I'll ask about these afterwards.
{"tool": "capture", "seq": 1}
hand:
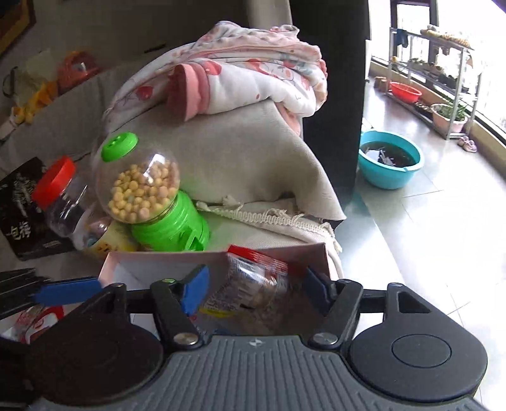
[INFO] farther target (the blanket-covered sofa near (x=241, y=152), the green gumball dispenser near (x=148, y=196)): the blanket-covered sofa
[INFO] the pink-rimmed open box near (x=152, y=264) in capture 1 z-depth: 0.186 metres
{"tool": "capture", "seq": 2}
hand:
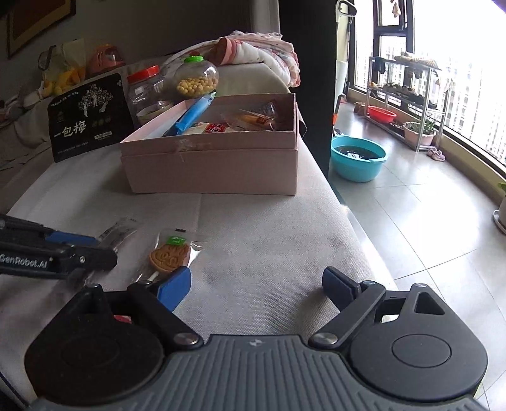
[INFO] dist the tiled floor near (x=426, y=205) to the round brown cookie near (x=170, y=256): 1.409 metres
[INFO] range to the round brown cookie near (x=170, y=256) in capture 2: 0.179 metres
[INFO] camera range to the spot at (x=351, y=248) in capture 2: 0.184 metres
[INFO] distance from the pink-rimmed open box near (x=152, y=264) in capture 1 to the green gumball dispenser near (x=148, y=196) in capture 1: 0.061 metres
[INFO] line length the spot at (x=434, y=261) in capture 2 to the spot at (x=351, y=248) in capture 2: 0.967 metres
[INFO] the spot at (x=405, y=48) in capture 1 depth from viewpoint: 1.500 metres
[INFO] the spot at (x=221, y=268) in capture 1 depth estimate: 0.177 metres
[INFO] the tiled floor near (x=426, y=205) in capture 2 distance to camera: 1.107 metres
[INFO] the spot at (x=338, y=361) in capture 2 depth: 0.047 metres
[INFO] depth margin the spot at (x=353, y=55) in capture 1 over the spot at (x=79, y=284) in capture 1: 0.491 metres
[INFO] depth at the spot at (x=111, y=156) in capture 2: 0.392 metres
